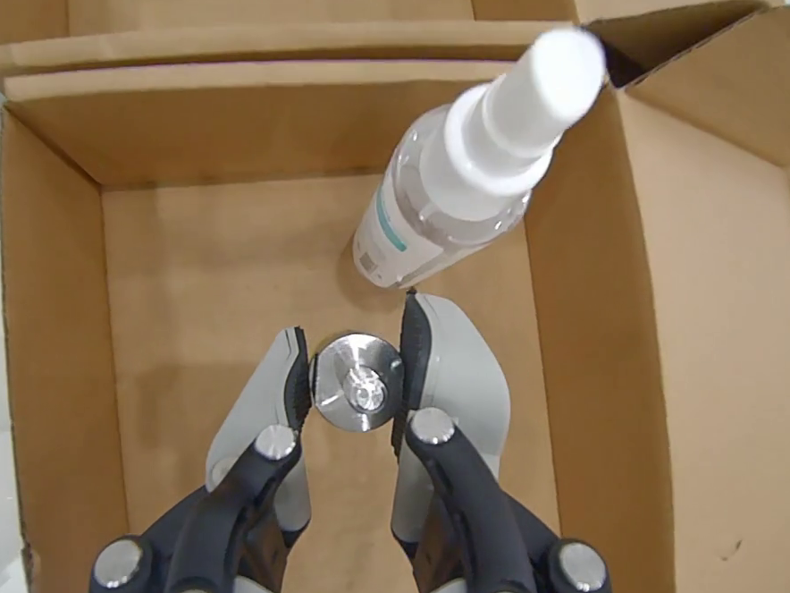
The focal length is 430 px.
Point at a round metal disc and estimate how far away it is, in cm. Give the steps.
Location: (370, 387)
Edge pixels: (356, 333), (356, 431)
Span in the image = 431 - 333 = 98 px
Physical span ~ 2.6 cm
Distance = focal length * physical span / span in the image = 430 * 2.6 / 98 = 11.4 cm
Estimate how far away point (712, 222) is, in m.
0.187
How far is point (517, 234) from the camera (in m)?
0.219
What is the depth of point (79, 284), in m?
0.167
